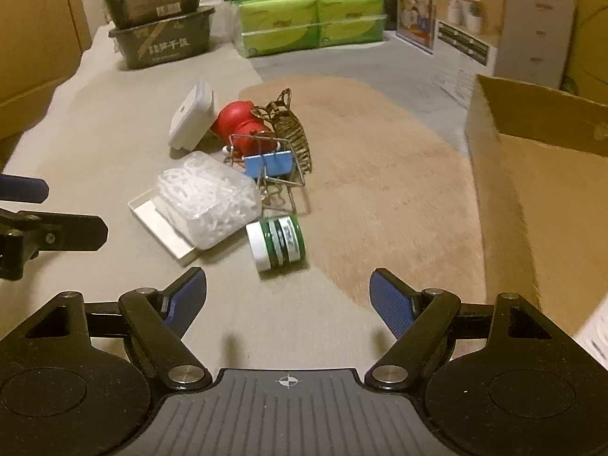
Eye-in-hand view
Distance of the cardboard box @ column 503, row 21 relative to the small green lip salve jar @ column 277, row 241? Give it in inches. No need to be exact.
12in

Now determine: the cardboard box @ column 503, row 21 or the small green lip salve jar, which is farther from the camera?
the cardboard box

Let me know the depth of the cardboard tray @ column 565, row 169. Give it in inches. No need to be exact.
11in

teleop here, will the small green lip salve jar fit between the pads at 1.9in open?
yes

